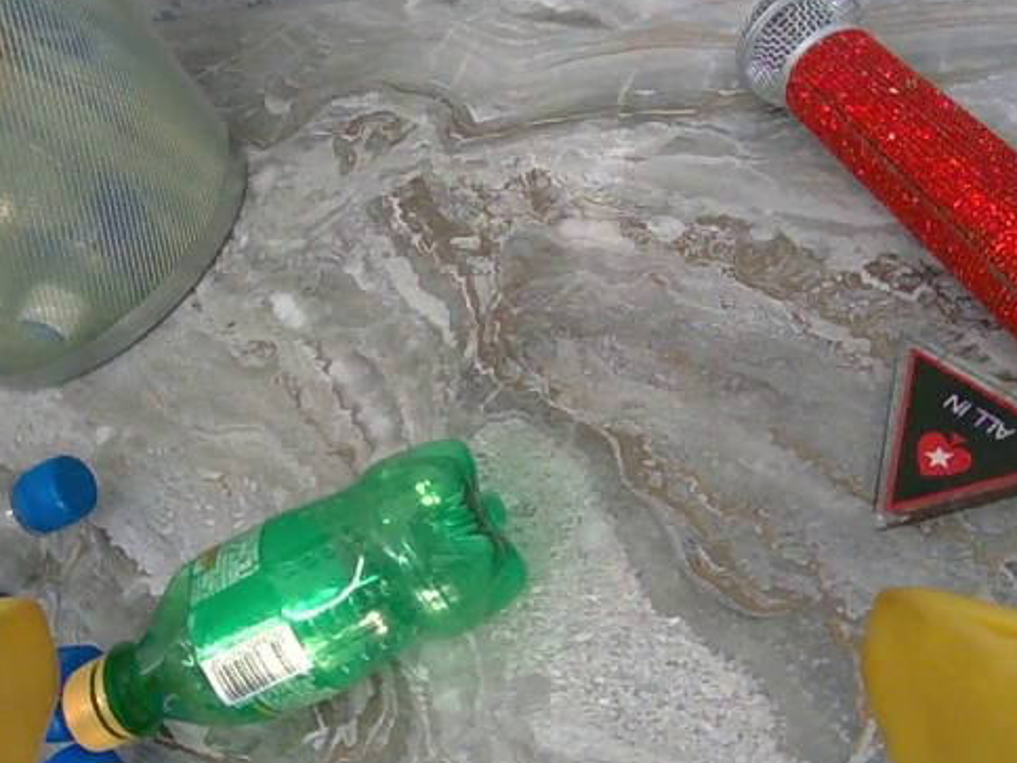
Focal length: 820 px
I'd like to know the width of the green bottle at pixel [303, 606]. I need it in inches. 2.3
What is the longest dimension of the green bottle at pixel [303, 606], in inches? 6.4
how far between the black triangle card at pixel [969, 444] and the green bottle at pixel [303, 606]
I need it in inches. 8.1
